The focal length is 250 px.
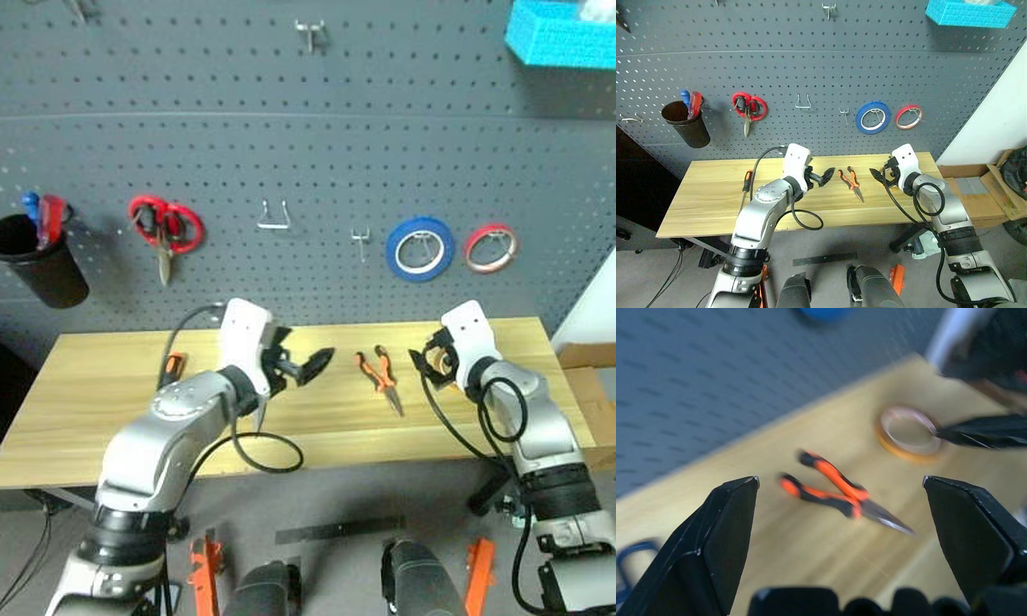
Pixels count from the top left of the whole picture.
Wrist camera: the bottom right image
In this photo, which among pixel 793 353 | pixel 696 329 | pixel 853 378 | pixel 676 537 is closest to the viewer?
pixel 676 537

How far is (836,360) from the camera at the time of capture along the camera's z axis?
13.28 inches

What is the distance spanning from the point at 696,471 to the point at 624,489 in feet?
0.224

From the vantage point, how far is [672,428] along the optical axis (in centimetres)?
24.1

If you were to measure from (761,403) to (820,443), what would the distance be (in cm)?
9.0

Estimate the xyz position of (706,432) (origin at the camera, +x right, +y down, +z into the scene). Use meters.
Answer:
(-0.125, -0.034, 0.273)

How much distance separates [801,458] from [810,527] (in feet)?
0.273

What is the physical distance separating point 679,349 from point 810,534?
0.203 meters

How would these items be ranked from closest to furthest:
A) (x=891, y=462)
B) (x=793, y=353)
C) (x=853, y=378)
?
(x=793, y=353) < (x=891, y=462) < (x=853, y=378)

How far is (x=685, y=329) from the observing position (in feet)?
0.624

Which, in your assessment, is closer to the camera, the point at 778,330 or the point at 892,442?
the point at 778,330

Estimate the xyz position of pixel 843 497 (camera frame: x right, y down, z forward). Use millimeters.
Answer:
(25, 37, 280)

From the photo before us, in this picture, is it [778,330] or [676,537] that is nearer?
[676,537]

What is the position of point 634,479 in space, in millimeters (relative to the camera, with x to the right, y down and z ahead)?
(-188, 16, 251)

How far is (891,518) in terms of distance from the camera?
0.273 metres

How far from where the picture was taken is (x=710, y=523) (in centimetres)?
6.7

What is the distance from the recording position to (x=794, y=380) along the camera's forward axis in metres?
0.309

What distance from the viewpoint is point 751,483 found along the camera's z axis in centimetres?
9.5

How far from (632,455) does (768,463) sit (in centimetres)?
13.4

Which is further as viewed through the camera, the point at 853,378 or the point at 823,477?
the point at 853,378

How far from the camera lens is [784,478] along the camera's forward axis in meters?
0.290

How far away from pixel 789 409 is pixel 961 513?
289mm

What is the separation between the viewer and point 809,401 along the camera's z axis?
14.21 inches
